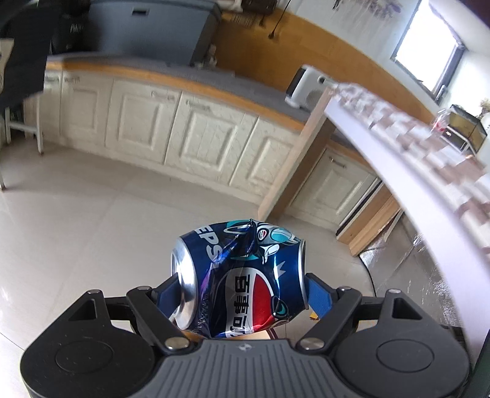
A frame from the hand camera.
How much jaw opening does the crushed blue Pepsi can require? 0.071 m.
